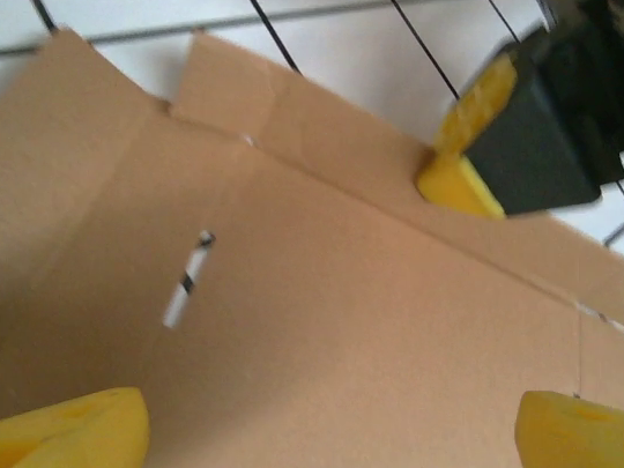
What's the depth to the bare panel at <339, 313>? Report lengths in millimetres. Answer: 191
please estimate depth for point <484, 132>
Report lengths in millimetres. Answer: 166
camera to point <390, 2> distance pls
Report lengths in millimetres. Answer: 291
